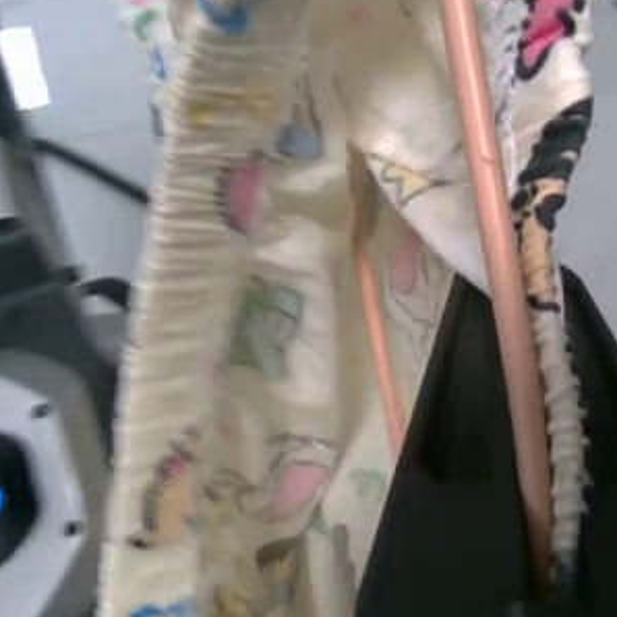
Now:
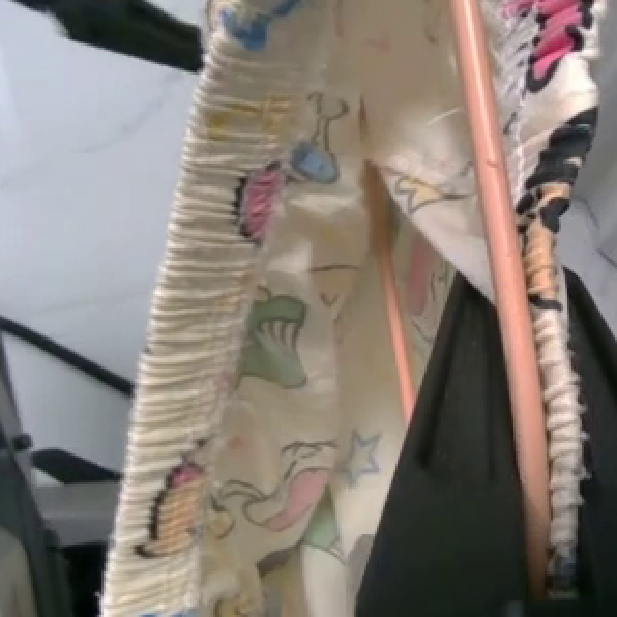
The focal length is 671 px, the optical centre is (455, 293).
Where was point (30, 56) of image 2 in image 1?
out of view
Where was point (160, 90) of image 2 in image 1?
out of view
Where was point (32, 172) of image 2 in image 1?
out of view
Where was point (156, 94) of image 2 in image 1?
out of view
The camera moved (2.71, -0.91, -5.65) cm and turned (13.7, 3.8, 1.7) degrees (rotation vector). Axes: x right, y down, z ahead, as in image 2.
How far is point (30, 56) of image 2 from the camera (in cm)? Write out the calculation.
Match in image 1: out of view, so can't triangulate
Estimated depth ≈ 145.1 cm
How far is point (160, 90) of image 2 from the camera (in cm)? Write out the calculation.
Match in image 1: out of view, so can't triangulate
Estimated depth ≈ 151.7 cm
